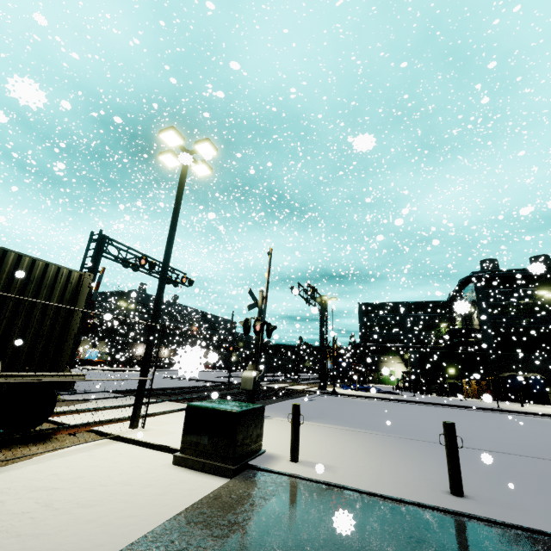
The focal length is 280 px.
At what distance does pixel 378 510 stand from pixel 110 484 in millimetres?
4486

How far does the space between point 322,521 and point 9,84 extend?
214 inches

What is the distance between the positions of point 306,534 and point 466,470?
4.86 metres

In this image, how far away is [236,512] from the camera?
3.98 m

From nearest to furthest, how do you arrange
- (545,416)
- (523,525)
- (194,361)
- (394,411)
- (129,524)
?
(194,361), (129,524), (523,525), (394,411), (545,416)

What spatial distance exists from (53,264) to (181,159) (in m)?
5.91

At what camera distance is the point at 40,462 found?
5.48 meters

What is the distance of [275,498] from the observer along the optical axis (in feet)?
14.6

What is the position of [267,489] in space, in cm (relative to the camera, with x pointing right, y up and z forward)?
(-14, -371, 478)

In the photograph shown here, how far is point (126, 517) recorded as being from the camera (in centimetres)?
380

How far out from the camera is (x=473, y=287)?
35.2 meters

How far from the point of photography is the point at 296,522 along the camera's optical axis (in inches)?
150

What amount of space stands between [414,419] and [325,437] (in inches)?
352

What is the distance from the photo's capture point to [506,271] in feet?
111

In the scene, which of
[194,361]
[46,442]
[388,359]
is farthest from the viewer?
[388,359]

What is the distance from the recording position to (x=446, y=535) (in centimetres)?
373

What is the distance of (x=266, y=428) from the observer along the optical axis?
9.06 m

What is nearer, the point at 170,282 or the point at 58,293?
the point at 58,293

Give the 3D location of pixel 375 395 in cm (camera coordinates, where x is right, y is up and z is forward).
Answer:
(893, -1069, 2453)

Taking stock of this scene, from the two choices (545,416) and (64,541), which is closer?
(64,541)

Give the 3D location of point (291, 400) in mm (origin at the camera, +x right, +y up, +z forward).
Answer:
(1104, -8682, 19094)

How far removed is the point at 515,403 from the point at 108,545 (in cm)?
3773

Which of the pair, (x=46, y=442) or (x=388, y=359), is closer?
(x=46, y=442)
